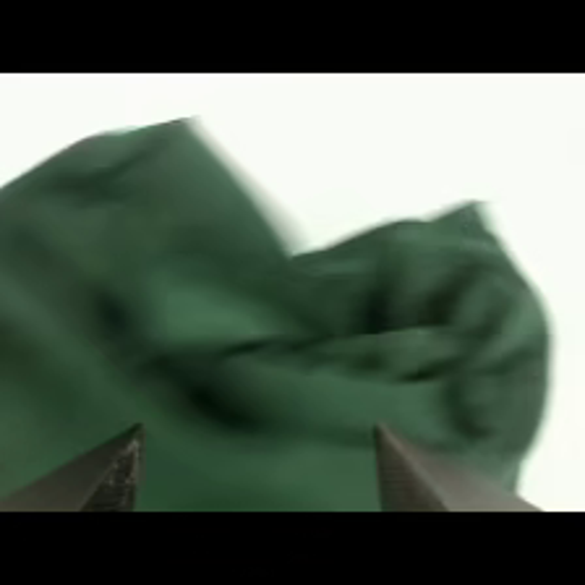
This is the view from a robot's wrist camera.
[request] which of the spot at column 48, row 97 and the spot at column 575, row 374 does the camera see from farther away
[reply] spot at column 575, row 374
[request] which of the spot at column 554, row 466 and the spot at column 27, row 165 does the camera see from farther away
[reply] spot at column 554, row 466
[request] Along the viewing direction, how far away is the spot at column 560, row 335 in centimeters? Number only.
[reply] 34.1
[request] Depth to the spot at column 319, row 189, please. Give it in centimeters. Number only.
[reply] 32.0
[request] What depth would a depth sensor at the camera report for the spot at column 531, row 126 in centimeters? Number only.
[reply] 35.1
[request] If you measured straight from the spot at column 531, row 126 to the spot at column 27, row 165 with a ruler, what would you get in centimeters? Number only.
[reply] 28.1
